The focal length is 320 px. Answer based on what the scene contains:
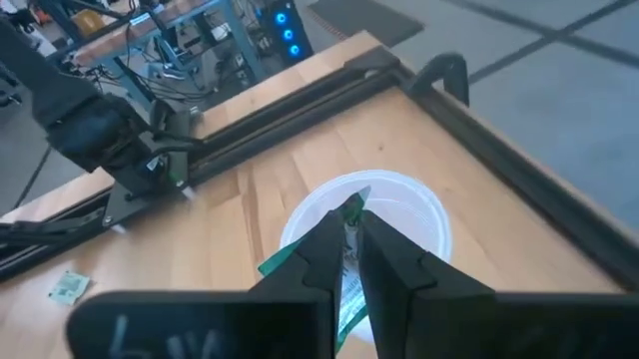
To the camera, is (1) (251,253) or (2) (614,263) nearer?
(2) (614,263)

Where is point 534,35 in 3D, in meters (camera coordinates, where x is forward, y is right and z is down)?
(1.716, 1.157, -0.768)

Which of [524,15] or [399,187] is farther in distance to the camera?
[524,15]

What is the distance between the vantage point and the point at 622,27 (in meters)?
1.53

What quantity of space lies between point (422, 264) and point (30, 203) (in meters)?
0.75

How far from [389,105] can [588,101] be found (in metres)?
1.38

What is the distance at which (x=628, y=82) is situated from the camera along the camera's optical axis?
130.7cm

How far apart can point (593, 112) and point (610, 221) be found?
1415 millimetres

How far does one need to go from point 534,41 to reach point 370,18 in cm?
121.4

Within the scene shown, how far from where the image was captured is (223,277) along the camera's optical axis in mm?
323

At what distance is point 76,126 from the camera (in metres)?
0.34

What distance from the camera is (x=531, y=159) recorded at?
0.27 metres

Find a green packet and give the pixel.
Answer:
(351, 211)

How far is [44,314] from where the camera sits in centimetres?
38.3

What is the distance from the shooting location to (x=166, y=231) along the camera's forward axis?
403 mm

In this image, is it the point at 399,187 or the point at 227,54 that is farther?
the point at 227,54

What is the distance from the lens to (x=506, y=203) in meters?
0.27

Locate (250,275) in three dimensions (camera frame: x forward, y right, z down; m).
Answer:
(0.313, -0.067, 0.094)
